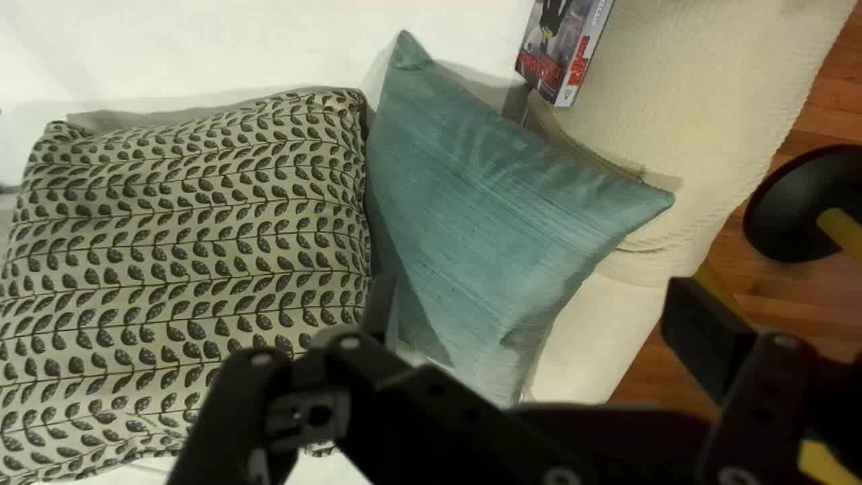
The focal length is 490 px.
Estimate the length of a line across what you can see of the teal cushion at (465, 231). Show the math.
True span ≈ 31.5 cm
Edge pixels: (401, 337), (528, 131)
Apparent span = sqrt((528 - 401)^2 + (337 - 131)^2) = 242 px
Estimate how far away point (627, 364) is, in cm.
75.0
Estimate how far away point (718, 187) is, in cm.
54.3
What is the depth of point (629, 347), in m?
0.720
